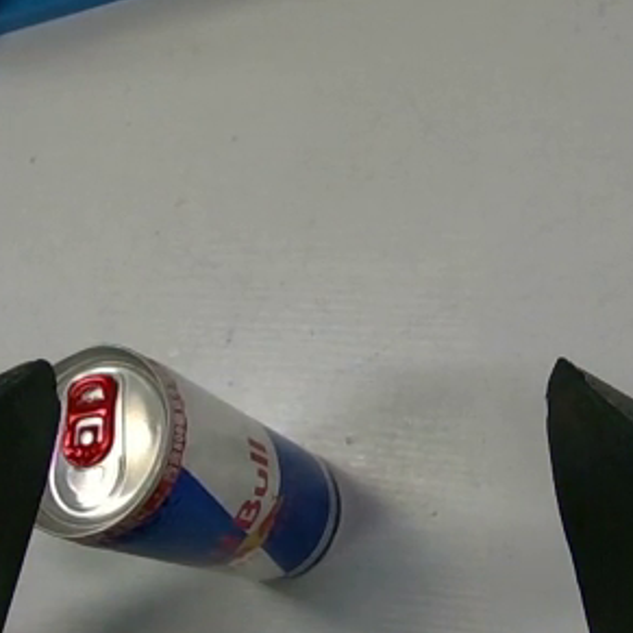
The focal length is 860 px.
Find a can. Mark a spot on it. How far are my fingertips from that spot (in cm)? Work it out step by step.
Where the fingertips would meet: at (298, 389), depth ≈ 14.9 cm
Can: at (192, 479), depth ≈ 22.6 cm
Ahead = object depth - fingertip depth = 22.6 - 14.9 = 7.7 cm
Right of the fingertips ≈ -3.1 cm
Down from the fingertips ≈ 3.4 cm
Total distance = √(ahead² + right² + down²) = √(7.7² + (-3.1)² + 3.4²) = 9.0 cm
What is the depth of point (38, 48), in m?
0.50
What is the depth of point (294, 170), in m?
0.40
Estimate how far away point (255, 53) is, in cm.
43.8
